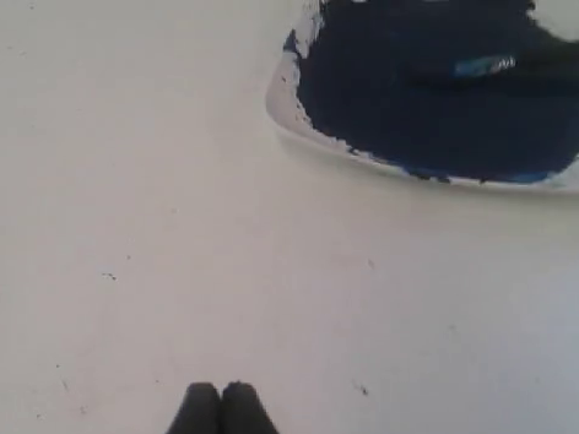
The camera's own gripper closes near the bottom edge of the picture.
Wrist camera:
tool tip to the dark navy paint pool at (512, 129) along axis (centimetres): 27.7
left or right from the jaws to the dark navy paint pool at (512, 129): right
